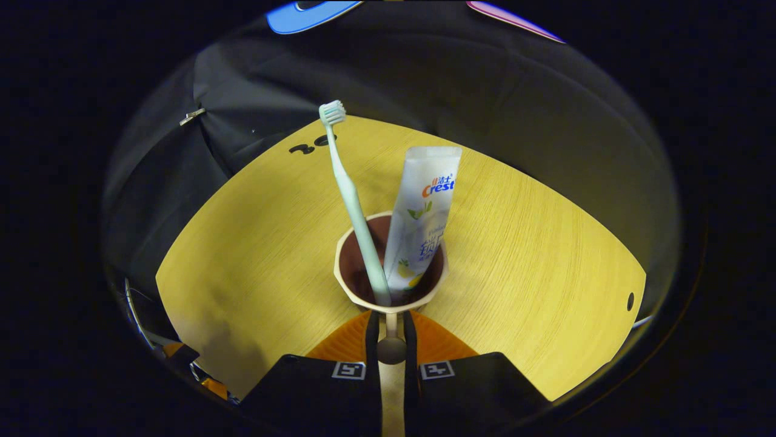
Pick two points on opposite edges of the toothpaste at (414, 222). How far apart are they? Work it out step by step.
Actual size ≈ 2.9 cm
Edge pixels: (391, 217), (443, 229)
Size in the image = √((443 - 391)² + (229 - 217)²) = 53 px
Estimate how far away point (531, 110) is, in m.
0.17
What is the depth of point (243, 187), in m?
0.36
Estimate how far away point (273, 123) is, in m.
0.51
